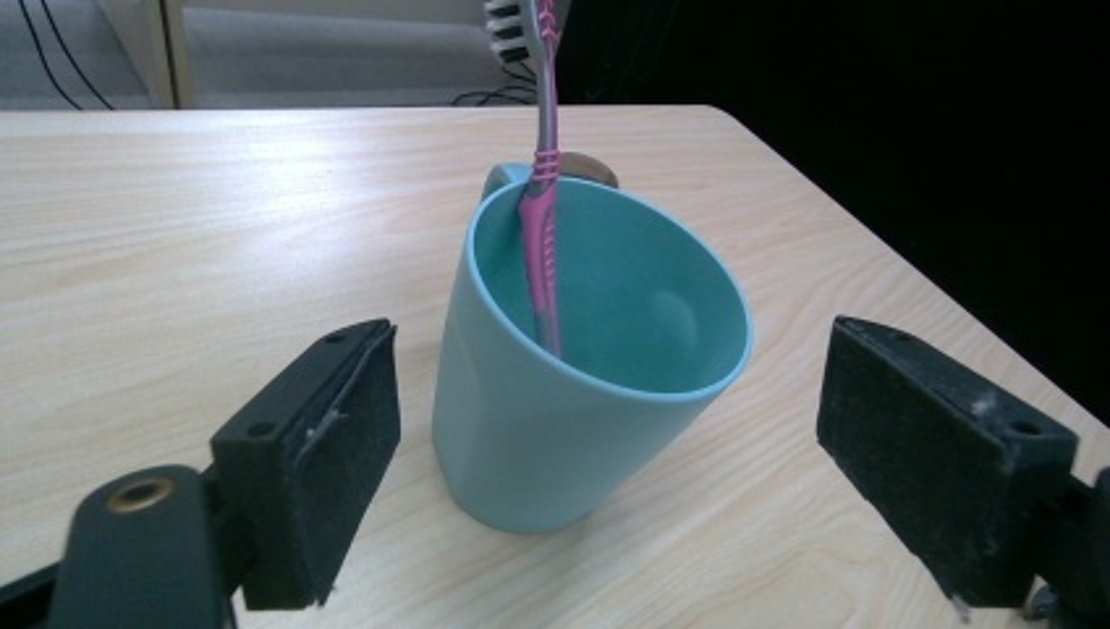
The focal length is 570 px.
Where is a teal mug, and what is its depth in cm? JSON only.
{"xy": [548, 425], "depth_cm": 14.7}
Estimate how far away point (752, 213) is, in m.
0.444
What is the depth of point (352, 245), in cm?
27.5
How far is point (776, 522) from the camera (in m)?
0.249
